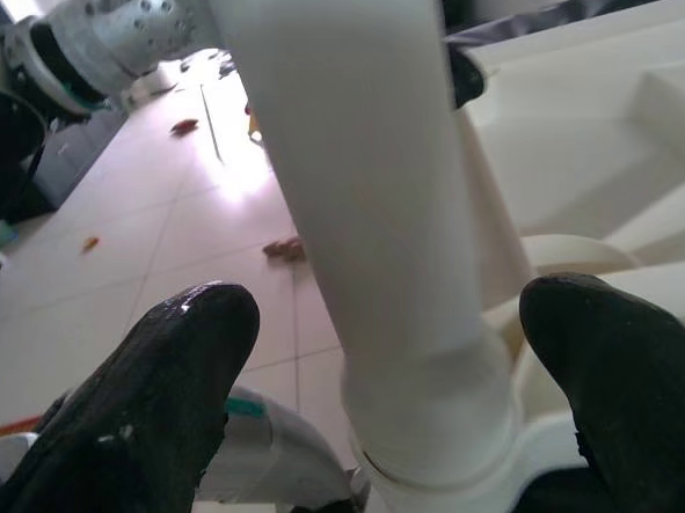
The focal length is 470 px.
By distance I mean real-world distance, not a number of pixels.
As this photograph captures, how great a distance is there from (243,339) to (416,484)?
0.09m

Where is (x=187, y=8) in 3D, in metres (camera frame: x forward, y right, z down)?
(0.270, -0.090, -0.143)

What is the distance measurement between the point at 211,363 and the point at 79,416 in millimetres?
23

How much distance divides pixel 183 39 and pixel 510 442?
0.925 ft

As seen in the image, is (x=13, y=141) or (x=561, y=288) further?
(x=13, y=141)

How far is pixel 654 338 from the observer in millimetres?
69

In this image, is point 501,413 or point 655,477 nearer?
point 655,477

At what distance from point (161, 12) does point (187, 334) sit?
0.26 m

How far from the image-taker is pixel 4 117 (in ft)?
0.92

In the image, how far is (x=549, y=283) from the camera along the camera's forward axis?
0.313ft

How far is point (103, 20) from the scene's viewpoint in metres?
0.28

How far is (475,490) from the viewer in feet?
0.48

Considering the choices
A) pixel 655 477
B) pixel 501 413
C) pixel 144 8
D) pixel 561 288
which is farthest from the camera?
pixel 144 8

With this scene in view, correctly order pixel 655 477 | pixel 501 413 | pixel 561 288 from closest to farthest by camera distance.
pixel 655 477 → pixel 561 288 → pixel 501 413

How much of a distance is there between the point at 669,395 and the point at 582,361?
0.75 inches

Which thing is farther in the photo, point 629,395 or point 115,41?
point 115,41

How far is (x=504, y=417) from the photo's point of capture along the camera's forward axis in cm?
14.1

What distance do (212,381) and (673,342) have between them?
2.86 inches

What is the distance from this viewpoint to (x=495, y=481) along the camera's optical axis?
146 mm

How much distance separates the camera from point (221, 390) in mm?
86

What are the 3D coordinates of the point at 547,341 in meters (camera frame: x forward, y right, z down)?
(0.093, 0.041, 0.017)

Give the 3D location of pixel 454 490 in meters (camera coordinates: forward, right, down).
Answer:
(0.147, 0.035, 0.074)

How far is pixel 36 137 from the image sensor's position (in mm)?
297
